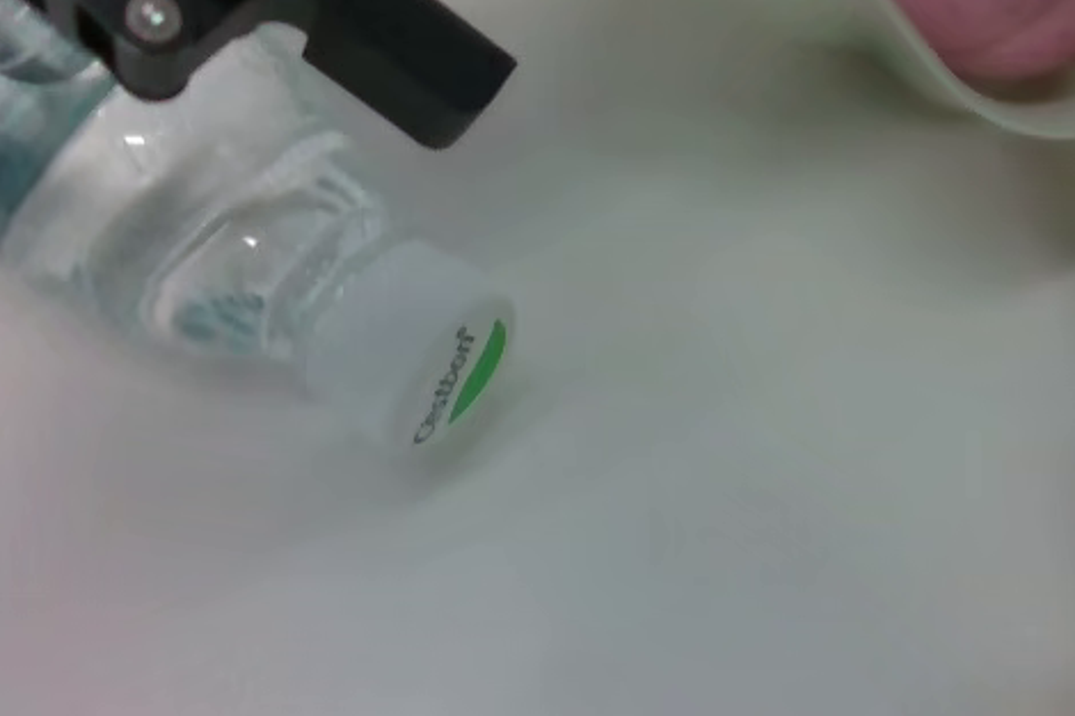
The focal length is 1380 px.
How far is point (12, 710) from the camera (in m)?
0.223
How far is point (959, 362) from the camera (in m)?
0.258
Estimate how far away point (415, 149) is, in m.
0.272
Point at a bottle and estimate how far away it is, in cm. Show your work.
Pixel: (213, 220)
Opposite edges: (164, 345), (287, 52)
Apparent size = √((287 − 164)² + (345 − 52)²) = 318 px
Real size ≈ 5.2 cm
Depth = focal length × real size / apparent size = 1380 × 5.2 / 318 = 22.6 cm
